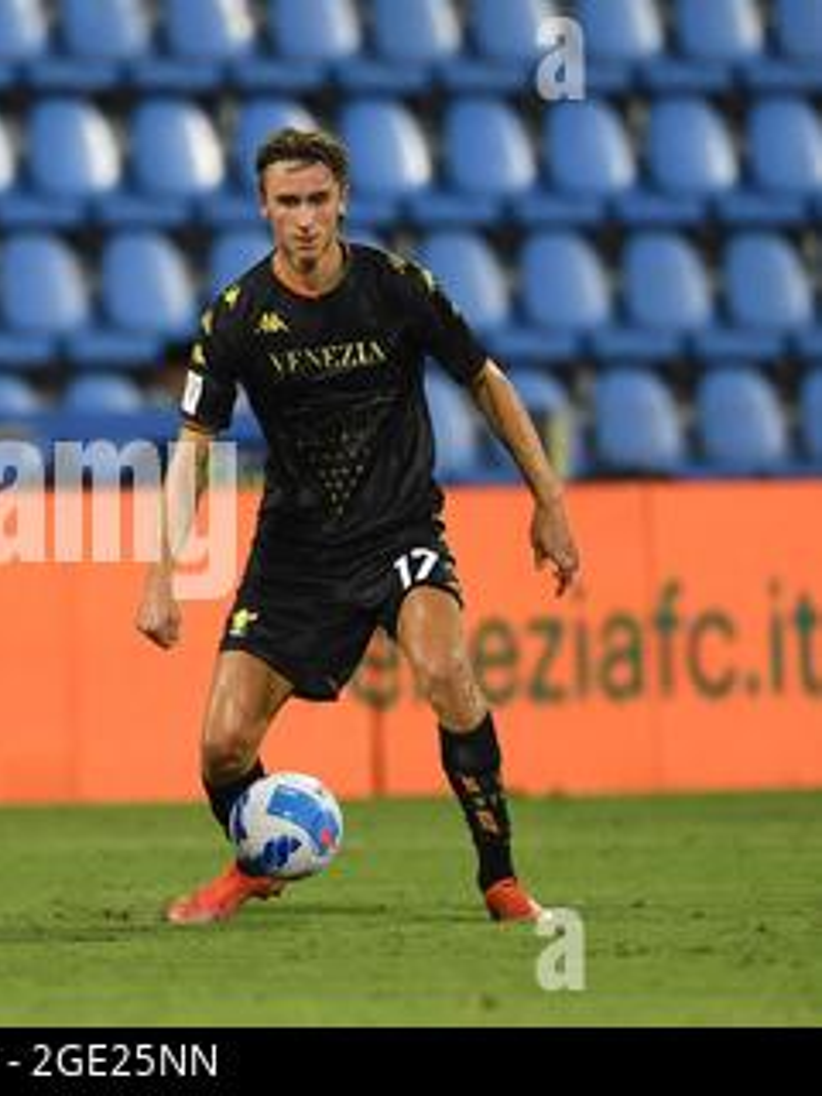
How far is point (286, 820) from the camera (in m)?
9.49
